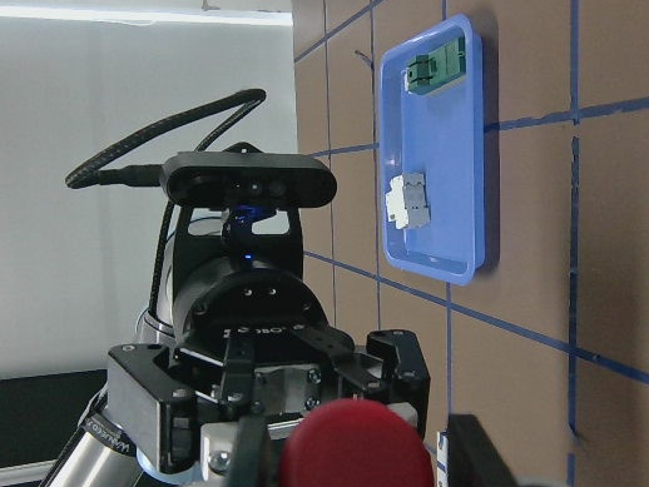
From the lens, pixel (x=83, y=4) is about 2.0 m away.
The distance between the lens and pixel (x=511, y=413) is 0.7 m.
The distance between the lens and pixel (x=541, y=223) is 0.6 m.
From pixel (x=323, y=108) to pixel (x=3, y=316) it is 1.5 m.
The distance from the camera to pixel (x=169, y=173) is 0.3 m.
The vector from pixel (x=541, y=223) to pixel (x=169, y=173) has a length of 0.5 m.
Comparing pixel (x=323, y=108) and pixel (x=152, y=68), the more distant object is pixel (x=152, y=68).
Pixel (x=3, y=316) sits 2.1 m from the camera.
